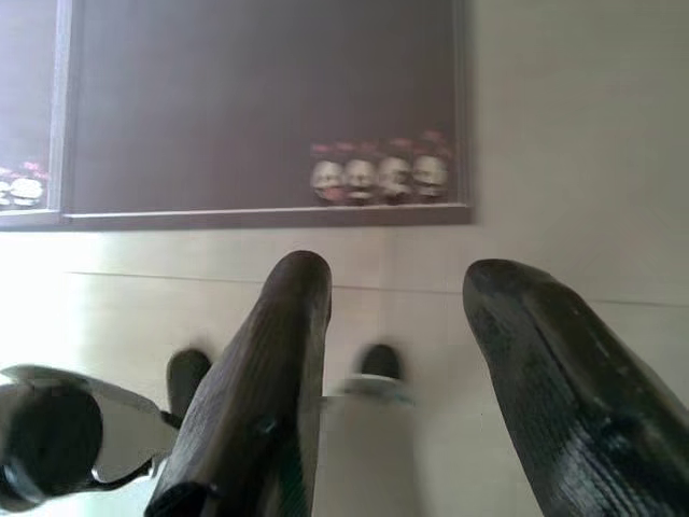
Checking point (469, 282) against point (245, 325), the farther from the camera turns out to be point (469, 282).
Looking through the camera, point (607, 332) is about 6.3 centimeters away.
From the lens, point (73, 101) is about 76.8 centimeters away.
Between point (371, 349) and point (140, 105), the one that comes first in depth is point (371, 349).
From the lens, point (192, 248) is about 70.4 centimeters away.
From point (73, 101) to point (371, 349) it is 68.4 centimeters.
